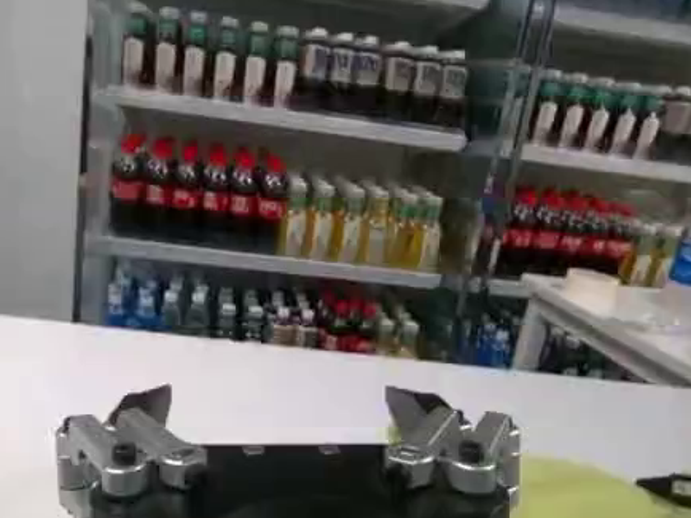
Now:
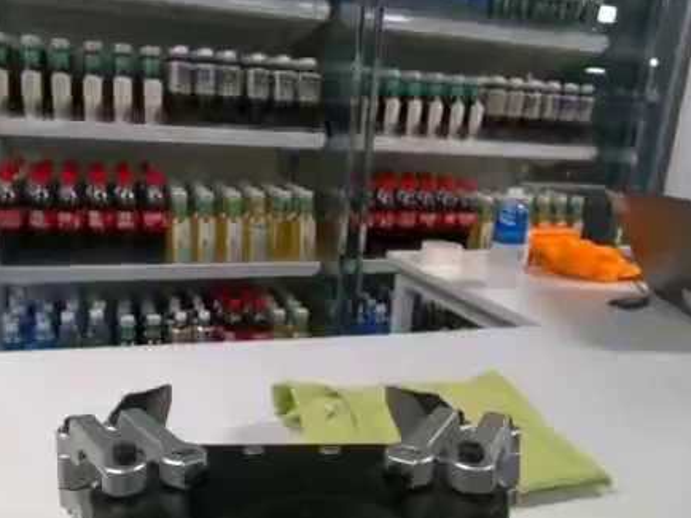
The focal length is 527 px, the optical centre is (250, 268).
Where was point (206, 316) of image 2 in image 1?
[309, 316]
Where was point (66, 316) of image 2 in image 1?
[168, 295]
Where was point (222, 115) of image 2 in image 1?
[354, 105]
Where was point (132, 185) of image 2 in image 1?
[251, 170]
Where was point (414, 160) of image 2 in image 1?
[566, 174]
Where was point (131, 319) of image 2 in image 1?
[232, 308]
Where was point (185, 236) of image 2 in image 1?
[299, 229]
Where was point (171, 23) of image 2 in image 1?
[317, 5]
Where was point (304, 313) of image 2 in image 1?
[414, 327]
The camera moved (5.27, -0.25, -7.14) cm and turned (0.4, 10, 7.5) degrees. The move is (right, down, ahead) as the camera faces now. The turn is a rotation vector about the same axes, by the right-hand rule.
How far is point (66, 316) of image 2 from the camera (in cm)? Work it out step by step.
Same point in image 1: (168, 295)
Lens distortion: small
With the camera's turn undone = (168, 295) rotated by (-0.4, -10, -7.5) degrees = (75, 317)
Disparity in x = 75 - 66 = 9 px, too small to triangulate
Estimated depth: about 137.5 cm
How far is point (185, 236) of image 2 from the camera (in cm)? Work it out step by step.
Same point in image 1: (299, 229)
Lens distortion: small
With the camera's turn undone = (299, 229) rotated by (-0.4, -10, -7.5) degrees = (202, 233)
Disparity in x = 202 - 185 = 17 px
Pixels from centre = 202 - 250 = -48 px
Depth = (focal length * move right - pixels from centre * move ahead) / disparity = (527 * 5.27 - (-48) * (-7.14)) / 17 = (2777.29 - 342.72) / 17 = 2434.57 / 17 = 143.2 cm
